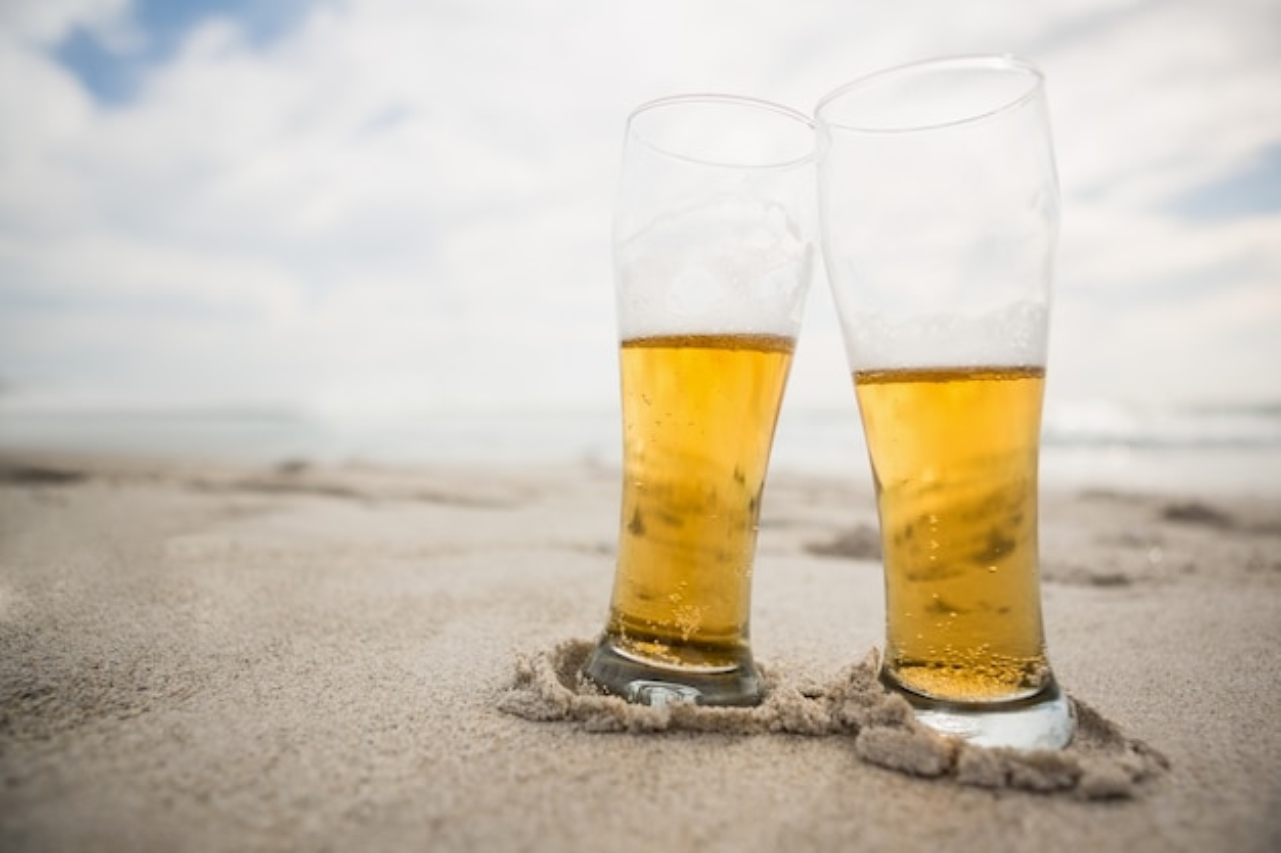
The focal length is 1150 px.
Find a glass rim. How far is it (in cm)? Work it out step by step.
Location: (934, 68)
Edge pixels: (815, 111), (1044, 74)
Apparent size = √((1044 − 815)² + (111 − 74)²) = 232 px
Physical size ≈ 7.3 cm
Distance from the camera = focal length × physical size ÷ apparent size = 1150 × 7.3 ÷ 232 = 36.2 cm
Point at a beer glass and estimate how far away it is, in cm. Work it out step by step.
Location: (952, 371)
Edge pixels: (928, 64), (977, 739)
Apparent size = √((977 − 928)² + (739 − 64)²) = 677 px
Physical size ≈ 21.7 cm
Distance from the camera = focal length × physical size ÷ apparent size = 1150 × 21.7 ÷ 677 = 36.9 cm
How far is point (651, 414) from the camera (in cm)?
39.9
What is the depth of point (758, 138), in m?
0.405
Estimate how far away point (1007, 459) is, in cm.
36.6
